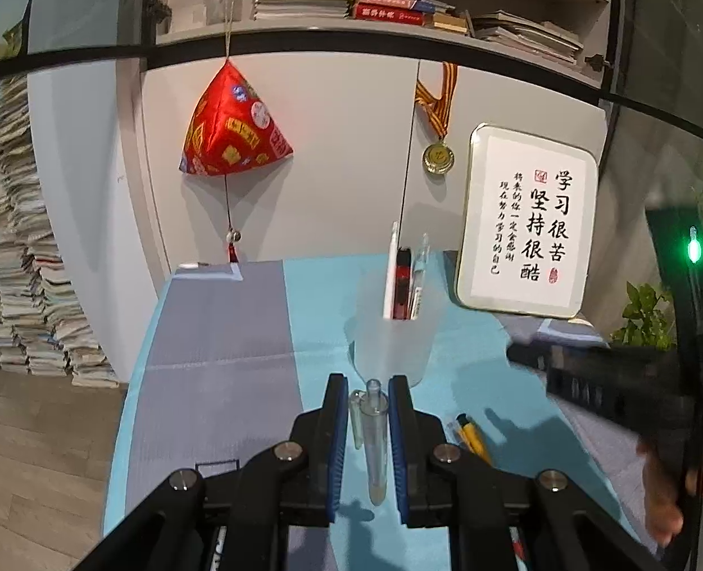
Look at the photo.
d(the point at (281,356), the framed calligraphy sign seen at (531,224)) (cm): 34.5
the yellow pen seen at (475,438) camera depth (cm): 26.6
the red pyramid ornament seen at (233,128)/the medal seen at (438,157) farther from lens: medal
the framed calligraphy sign seen at (531,224) vs the point at (309,457) closest: point at (309,457)
camera range to the counter seen at (314,325) (cm): 39.2
d(the point at (177,171), the yellow pen seen at (475,438)) (cm): 65.6
camera depth of the point at (500,149) (cm): 38.6
